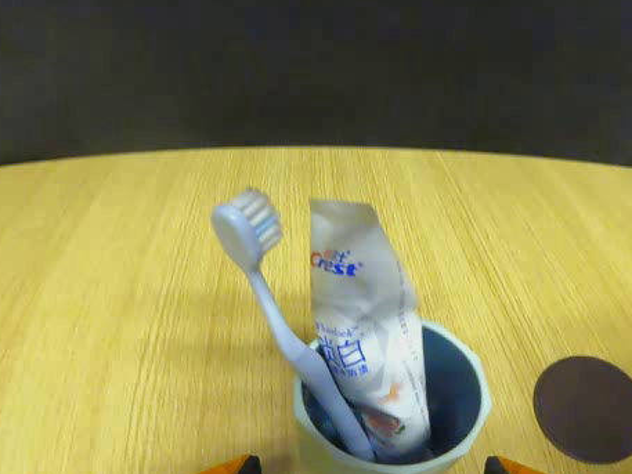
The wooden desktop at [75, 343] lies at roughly 307 mm from the camera.
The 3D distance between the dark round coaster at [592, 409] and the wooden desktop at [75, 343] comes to 400 mm.
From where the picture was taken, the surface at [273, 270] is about 376 mm away.
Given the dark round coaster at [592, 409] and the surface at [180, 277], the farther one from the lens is the surface at [180, 277].
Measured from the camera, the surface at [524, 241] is 405 mm away.
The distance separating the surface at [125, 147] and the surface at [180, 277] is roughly 235 mm.
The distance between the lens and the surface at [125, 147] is 493 mm.
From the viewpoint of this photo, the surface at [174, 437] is 248 mm away.
